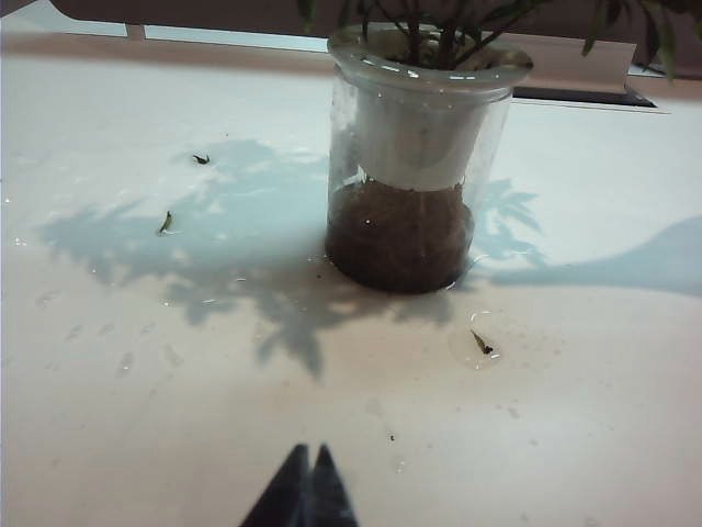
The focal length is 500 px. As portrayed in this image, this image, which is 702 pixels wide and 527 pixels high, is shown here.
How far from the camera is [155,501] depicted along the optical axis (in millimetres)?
204

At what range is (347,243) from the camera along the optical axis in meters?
0.321

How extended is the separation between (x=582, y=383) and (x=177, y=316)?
0.230 m

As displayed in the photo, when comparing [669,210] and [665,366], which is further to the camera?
[669,210]

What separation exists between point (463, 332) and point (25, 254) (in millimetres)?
278

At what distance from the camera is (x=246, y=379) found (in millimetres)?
256

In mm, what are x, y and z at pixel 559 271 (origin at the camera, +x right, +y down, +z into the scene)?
(142, 5, 355)

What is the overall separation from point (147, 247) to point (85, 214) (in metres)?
0.063

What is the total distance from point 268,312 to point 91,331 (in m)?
0.095

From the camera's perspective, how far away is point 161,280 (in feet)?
1.013

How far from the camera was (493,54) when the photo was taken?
0.903 feet

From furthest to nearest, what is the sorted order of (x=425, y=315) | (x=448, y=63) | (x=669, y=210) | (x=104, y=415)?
1. (x=669, y=210)
2. (x=425, y=315)
3. (x=448, y=63)
4. (x=104, y=415)

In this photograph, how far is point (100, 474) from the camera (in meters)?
0.211

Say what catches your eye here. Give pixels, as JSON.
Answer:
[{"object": "clear pot", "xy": [411, 165]}]

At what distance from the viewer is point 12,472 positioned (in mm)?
208

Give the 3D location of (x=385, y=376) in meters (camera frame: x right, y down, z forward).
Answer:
(0.014, 0.060, 0.266)

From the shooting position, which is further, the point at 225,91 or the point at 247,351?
the point at 225,91

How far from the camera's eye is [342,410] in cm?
24.7
